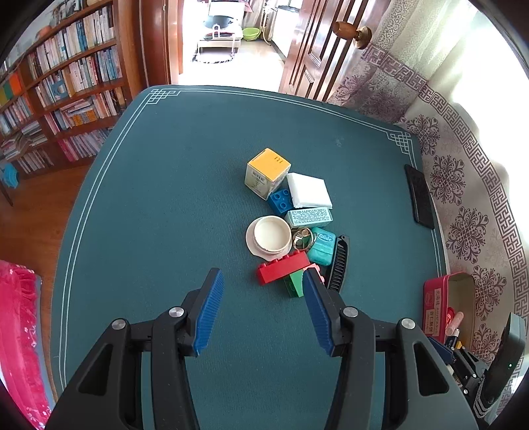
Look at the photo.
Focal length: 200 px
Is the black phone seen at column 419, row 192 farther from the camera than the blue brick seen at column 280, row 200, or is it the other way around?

I'd go with the black phone.

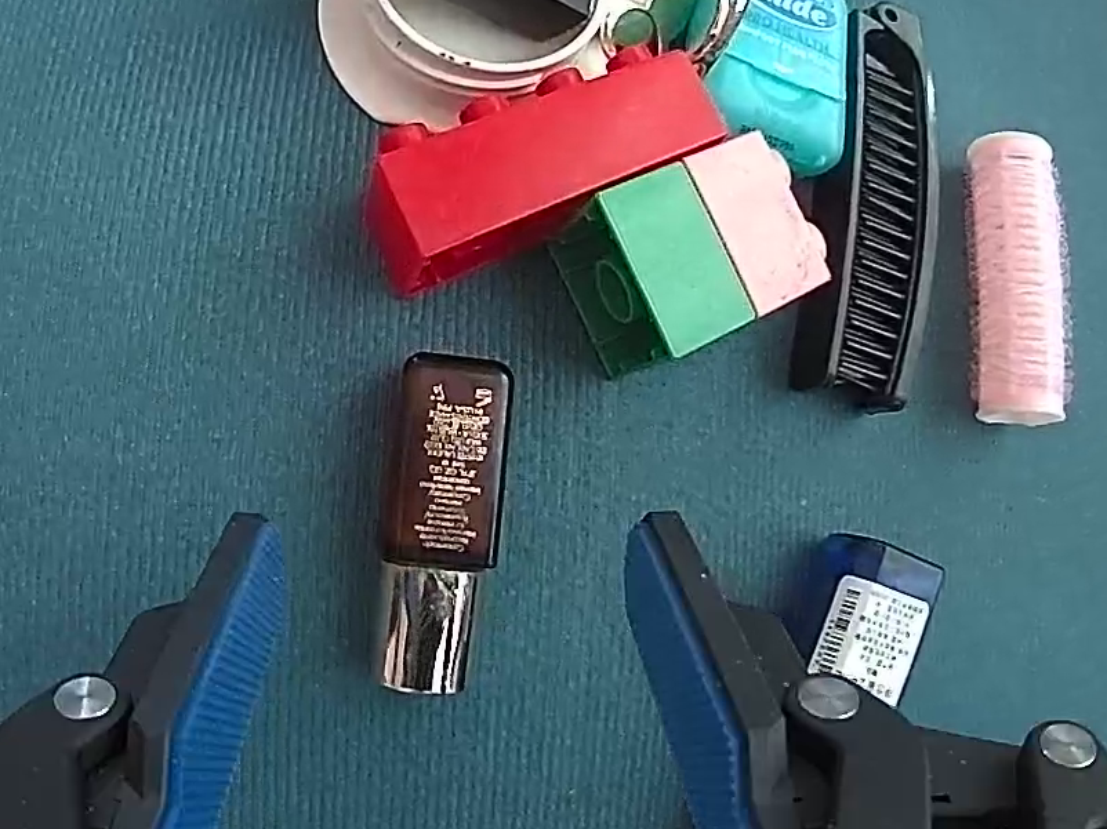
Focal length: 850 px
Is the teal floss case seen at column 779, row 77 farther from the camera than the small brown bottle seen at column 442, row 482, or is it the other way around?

I'd go with the teal floss case.

